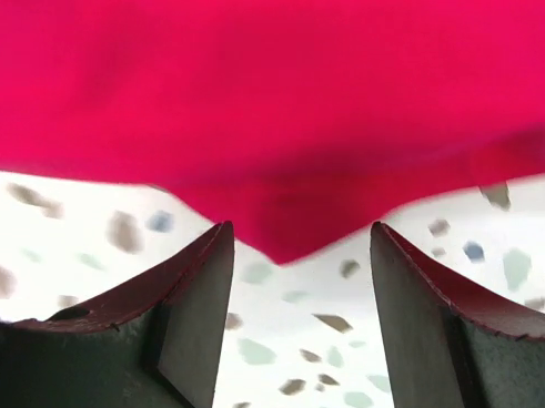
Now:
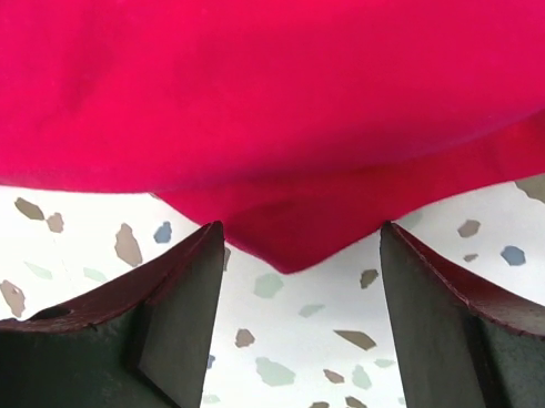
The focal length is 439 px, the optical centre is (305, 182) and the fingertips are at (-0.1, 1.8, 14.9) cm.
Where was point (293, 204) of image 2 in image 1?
[287, 201]
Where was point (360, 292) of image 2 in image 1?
[340, 280]
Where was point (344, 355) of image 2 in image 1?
[321, 337]
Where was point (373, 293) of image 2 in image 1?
[353, 282]
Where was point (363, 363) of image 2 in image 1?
[338, 344]
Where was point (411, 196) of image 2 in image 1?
[393, 198]
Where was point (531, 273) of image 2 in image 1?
[487, 267]
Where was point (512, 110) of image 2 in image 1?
[482, 129]
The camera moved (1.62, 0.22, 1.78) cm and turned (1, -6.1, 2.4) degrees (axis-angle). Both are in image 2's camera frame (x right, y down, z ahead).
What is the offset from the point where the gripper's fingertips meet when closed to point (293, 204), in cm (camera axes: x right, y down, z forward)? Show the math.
Same point in image 1: (287, 201)
Lens distortion: small
Without the rotation = (287, 201) rotated by (-1, 6.1, -2.4) degrees = (335, 208)
Disparity in x = 335 − 293 = 42 px
Pixels from centre = 335 − 305 = 30 px
Depth = (focal length × move right − pixels from centre × move ahead) ÷ disparity = (439 × 1.62 − 30 × 1.78) ÷ 42 = (711.18 − 53.4) ÷ 42 = 657.78 ÷ 42 = 15.7 cm
Right of the camera = (x − centre x) × depth ÷ focal length = (293 − 305) × 15.7 ÷ 439 = -0.4 cm
Down from the camera = (y − centre y) × depth ÷ focal length = (204 − 182) × 15.7 ÷ 439 = 0.8 cm
Offset = (right, down, depth) − fingertips = (-0.4, 0.8, 15.7) − (-0.1, 1.8, 14.9) = (-0.3, -1.0, 0.8) cm
Would closing now pinch that exact spot? maybe
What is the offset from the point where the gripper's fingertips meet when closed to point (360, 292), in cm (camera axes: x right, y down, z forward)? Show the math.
Same point in image 1: (340, 280)
Lens distortion: small
Without the rotation = (340, 280) rotated by (-1, 6.1, -2.4) degrees = (392, 287)
Disparity in x = 392 − 360 = 32 px
Pixels from centre = 392 − 305 = 87 px
Depth = (focal length × move right − pixels from centre × move ahead) ÷ disparity = (439 × 1.62 − 87 × 1.78) ÷ 32 = (711.18 − 154.86) ÷ 32 = 556.32 ÷ 32 = 17.4 cm
Right of the camera = (x − centre x) × depth ÷ focal length = (360 − 305) × 17.4 ÷ 439 = 2.2 cm
Down from the camera = (y − centre y) × depth ÷ focal length = (292 − 182) × 17.4 ÷ 439 = 4.4 cm
Offset = (right, down, depth) − fingertips = (2.2, 4.4, 17.4) − (-0.1, 1.8, 14.9) = (2.3, 2.6, 2.5) cm
Would closing now pinch that exact spot? no
